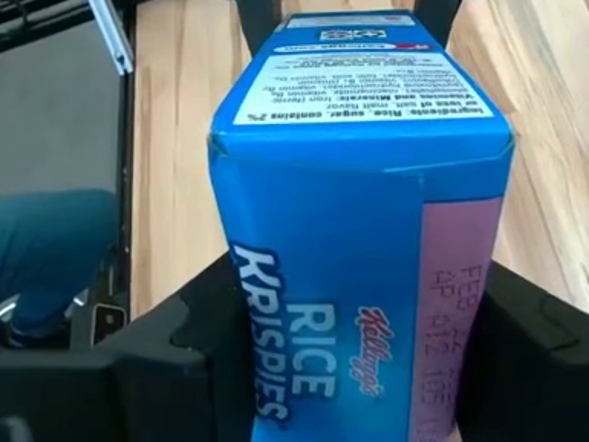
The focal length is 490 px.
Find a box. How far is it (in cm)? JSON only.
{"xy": [360, 141], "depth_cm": 6.2}
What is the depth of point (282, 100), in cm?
7.4
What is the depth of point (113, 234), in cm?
54.1
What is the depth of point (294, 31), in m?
0.115
